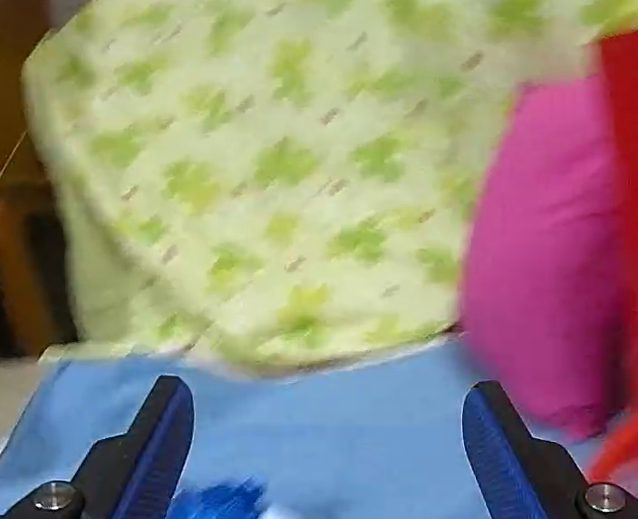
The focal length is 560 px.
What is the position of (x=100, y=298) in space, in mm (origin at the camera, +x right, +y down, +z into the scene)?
(-497, 91, 1186)

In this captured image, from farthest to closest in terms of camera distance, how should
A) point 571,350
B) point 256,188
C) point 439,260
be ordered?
point 256,188
point 439,260
point 571,350

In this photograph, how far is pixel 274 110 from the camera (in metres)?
1.08

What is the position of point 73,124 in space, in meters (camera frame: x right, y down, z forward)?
(-0.543, -0.292, 1.109)

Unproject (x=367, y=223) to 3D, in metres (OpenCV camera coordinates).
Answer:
(0.091, -0.067, 1.032)

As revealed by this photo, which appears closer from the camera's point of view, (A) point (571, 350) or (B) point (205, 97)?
(A) point (571, 350)

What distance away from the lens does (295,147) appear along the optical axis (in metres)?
1.08

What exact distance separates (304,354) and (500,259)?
0.44 meters

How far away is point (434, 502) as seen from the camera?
42.0cm

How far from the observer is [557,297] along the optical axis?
46.1cm

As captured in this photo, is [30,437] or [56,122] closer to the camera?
[30,437]

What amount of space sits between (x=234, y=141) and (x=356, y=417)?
67.1 cm

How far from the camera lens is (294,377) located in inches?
32.70

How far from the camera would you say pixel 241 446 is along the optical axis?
0.61 meters

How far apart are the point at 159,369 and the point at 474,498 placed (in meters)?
0.53

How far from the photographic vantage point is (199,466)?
58.7 cm

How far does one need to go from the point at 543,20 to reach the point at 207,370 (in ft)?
2.30

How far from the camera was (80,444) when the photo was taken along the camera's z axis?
2.271ft

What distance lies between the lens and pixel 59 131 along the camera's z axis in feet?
3.59

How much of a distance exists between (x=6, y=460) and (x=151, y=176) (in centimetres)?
65.2

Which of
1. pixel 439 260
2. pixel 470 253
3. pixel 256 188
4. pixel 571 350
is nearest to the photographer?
pixel 571 350

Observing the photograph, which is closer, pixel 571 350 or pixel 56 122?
pixel 571 350

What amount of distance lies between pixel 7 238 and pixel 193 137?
0.45m
